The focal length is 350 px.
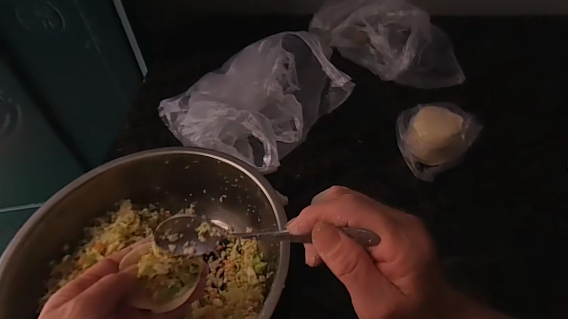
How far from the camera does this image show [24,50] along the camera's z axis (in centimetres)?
61.6

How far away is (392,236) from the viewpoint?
0.192 meters

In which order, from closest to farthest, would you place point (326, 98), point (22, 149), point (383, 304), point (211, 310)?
point (383, 304) → point (211, 310) → point (326, 98) → point (22, 149)

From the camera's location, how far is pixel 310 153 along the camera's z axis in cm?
50.5

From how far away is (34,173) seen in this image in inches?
31.86

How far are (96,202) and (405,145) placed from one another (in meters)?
0.402

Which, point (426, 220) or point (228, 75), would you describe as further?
point (228, 75)

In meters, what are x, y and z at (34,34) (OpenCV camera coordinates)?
(-0.409, -0.206, 0.603)

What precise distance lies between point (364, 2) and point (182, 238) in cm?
52.9

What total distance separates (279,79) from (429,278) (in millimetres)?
428

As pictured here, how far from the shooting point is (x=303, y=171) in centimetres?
48.4

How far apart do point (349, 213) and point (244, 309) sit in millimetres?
181

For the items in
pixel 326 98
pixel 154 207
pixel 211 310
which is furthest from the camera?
pixel 326 98

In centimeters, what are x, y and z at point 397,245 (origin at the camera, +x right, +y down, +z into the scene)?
(6.3, 4.8, 19.1)

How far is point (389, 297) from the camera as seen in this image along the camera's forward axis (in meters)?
0.193

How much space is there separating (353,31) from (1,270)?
0.612m

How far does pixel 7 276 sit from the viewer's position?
321mm

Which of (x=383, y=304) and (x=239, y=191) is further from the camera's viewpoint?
(x=239, y=191)

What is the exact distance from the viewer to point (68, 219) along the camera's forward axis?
397mm

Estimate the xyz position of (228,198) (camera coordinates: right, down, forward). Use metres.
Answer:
(-0.065, 0.047, 0.423)

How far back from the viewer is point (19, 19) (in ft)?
1.902

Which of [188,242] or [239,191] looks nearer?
[188,242]

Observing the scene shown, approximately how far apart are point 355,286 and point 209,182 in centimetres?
26.8
